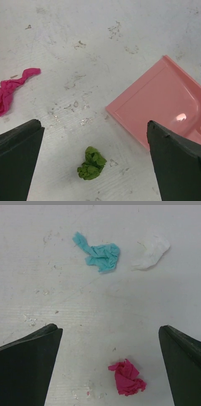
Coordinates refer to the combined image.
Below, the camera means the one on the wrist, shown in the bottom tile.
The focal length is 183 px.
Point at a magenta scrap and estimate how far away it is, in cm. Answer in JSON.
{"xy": [127, 377], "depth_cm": 26.0}
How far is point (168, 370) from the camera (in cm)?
12.4
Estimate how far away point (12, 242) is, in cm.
29.8
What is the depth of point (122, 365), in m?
0.268
